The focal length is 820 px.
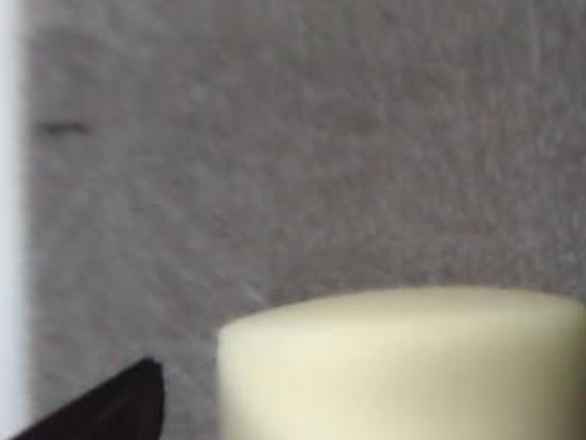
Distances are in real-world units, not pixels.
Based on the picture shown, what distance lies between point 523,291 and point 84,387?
0.08 meters

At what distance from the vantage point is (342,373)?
4.57 inches

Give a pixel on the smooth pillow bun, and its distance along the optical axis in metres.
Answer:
(408, 419), 0.114 metres

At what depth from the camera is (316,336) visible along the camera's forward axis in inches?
4.65

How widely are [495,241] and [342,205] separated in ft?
0.10

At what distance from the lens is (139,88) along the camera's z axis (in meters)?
0.17

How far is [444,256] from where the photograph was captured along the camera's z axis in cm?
15.5

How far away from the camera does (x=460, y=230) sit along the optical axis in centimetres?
15.6

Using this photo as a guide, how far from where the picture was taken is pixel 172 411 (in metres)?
0.16

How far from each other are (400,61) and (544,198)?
3.9 cm

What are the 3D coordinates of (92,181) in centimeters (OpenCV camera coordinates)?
(-3.8, -0.8, 16.5)

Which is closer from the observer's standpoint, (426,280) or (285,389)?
(285,389)

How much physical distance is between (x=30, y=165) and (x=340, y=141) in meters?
0.06

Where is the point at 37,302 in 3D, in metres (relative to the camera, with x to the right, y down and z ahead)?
(-0.047, 0.015, 0.164)

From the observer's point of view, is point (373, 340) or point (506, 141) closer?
point (373, 340)

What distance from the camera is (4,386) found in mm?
163

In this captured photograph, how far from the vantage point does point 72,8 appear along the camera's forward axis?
16.8cm
